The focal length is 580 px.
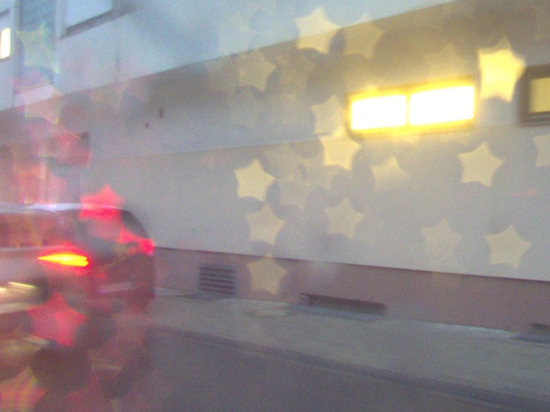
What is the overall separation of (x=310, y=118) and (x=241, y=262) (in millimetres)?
2813

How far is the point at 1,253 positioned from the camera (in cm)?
466

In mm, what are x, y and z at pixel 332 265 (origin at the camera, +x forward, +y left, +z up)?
(8789, -888, -888)

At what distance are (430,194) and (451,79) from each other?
1501 millimetres

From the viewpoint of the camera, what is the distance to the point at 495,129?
7057 millimetres

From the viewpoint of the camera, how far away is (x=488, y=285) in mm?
7081

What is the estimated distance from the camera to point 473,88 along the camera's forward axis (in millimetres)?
7292

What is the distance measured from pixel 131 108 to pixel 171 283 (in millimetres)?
3865

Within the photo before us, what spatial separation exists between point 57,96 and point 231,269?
604 centimetres

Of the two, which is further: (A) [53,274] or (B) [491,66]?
(B) [491,66]

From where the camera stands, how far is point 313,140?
909 cm

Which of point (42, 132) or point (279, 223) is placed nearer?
point (279, 223)

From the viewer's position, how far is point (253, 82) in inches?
398

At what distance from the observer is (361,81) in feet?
27.9

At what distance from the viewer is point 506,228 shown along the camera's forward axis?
693cm

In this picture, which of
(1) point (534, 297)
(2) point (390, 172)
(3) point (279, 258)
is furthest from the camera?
(3) point (279, 258)

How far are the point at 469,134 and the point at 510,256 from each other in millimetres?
1590

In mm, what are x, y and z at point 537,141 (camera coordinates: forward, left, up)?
(6716, -3132, 745)

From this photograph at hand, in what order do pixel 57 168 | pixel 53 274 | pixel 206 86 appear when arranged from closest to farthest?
pixel 53 274, pixel 206 86, pixel 57 168

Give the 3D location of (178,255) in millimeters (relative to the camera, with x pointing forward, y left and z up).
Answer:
(11435, 1873, -944)

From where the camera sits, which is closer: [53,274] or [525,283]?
[53,274]

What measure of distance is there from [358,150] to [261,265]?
106 inches

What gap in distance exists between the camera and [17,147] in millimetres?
17104
